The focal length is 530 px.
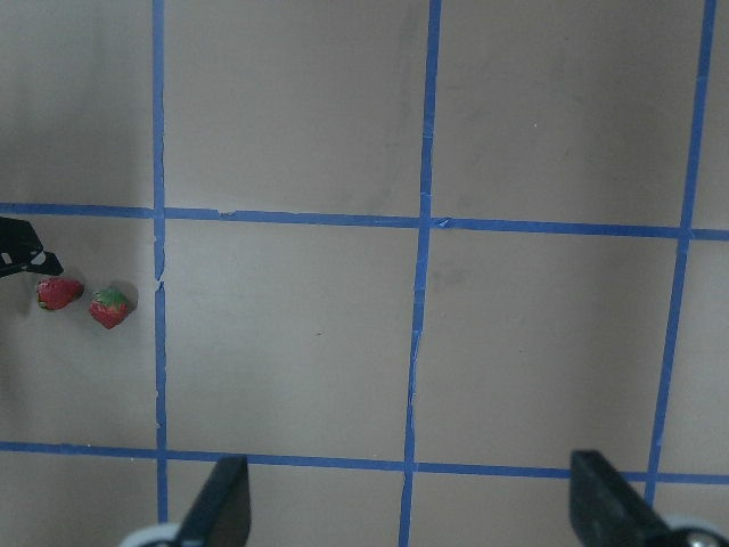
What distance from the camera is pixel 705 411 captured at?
505mm

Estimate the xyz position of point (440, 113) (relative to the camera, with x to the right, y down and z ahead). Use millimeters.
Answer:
(66, -144, 469)

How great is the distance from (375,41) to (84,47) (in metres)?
0.257

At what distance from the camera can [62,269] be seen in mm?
478

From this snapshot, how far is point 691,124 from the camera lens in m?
0.467

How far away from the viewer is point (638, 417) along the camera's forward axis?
0.507 m

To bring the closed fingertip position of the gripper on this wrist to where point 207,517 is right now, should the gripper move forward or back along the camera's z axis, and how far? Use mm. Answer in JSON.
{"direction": "back", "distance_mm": 47}

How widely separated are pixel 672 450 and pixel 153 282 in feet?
1.717

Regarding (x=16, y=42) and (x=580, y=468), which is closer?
(x=580, y=468)

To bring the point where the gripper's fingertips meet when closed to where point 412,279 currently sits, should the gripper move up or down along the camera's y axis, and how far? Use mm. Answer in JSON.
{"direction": "up", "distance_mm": 54}

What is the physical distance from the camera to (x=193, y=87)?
0.470 m

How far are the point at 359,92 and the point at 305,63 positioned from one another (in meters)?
0.053

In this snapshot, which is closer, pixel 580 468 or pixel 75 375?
pixel 580 468

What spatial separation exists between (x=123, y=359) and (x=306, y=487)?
0.217 metres

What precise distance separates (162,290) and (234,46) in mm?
230

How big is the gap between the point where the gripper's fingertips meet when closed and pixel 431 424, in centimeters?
36.5

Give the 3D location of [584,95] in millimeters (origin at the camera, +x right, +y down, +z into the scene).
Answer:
(193, -159, 465)

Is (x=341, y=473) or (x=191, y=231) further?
(x=341, y=473)

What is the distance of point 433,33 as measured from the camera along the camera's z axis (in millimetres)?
460

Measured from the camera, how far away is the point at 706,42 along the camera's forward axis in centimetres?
45.7

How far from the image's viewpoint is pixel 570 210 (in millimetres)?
480

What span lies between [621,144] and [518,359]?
216mm

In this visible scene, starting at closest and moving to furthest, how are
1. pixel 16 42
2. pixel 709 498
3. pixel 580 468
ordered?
pixel 580 468 < pixel 16 42 < pixel 709 498

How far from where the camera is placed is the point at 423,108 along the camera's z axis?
18.47 inches

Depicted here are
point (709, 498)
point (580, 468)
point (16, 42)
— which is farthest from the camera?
point (709, 498)

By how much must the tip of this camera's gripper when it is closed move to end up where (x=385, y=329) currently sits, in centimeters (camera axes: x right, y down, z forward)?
(0.6, -0.6, 33.8)

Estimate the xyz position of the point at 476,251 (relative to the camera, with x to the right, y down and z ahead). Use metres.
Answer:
(0.102, -0.022, 0.487)
